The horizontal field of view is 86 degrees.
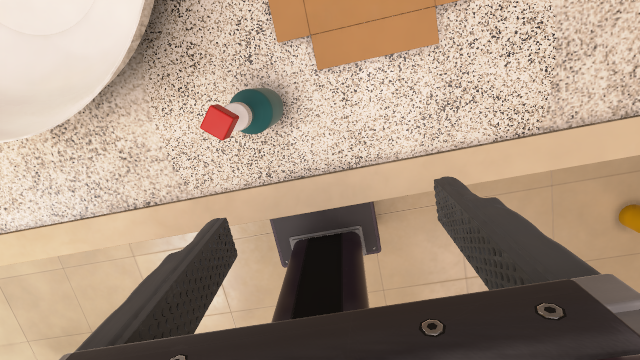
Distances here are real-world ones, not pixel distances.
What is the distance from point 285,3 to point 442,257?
1.360 meters

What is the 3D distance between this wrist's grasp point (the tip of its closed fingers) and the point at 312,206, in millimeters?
388

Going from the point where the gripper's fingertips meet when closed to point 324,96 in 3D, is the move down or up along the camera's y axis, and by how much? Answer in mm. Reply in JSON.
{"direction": "up", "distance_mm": 150}

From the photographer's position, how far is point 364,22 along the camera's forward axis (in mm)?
492

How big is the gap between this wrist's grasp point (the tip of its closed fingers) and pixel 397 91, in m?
0.389

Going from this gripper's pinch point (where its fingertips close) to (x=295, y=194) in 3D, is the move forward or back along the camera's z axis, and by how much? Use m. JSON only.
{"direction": "forward", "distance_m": 0.383}

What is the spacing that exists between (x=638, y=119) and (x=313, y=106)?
480 millimetres

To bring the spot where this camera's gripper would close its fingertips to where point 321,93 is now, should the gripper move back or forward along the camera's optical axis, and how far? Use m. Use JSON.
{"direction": "forward", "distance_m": 0.346}

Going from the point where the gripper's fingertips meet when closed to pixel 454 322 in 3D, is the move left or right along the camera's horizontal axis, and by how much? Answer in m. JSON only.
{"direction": "right", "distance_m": 0.019}

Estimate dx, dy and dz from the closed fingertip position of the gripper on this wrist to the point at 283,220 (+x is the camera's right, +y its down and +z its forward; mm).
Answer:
(-143, 131, 1100)

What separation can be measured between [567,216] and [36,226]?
1.783m

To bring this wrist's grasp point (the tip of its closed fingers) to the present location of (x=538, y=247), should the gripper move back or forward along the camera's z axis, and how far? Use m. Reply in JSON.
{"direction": "back", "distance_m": 0.086}

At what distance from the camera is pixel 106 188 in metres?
0.596

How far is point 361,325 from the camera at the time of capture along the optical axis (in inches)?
2.66

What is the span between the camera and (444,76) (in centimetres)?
51.3

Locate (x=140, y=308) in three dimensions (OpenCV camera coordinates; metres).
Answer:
(-0.058, 0.042, 0.111)

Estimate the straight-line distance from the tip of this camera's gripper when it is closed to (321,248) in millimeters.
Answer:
1014

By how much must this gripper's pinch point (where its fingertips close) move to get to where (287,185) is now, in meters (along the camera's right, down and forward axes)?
(-0.059, -0.012, 0.380)

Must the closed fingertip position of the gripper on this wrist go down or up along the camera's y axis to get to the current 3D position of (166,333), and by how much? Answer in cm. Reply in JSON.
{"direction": "down", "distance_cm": 3.1}

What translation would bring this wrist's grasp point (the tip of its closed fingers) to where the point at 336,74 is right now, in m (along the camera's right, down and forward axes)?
(0.019, -0.181, 0.337)
